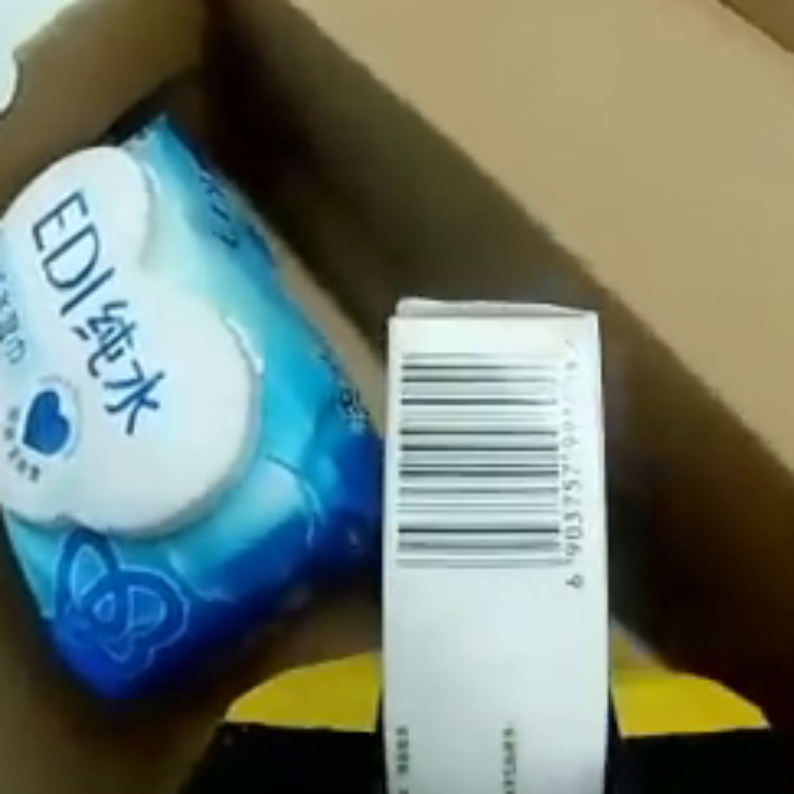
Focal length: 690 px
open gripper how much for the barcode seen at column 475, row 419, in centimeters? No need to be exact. About 2 centimeters across.
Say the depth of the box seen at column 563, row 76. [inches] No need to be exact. That's 6 inches.
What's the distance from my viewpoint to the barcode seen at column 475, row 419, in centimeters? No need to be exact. It's 9 centimeters away.
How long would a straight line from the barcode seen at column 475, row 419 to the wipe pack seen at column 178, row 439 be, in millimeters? It comes to 75 millimeters.
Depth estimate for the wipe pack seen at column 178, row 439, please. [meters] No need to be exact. The depth is 0.13 meters.
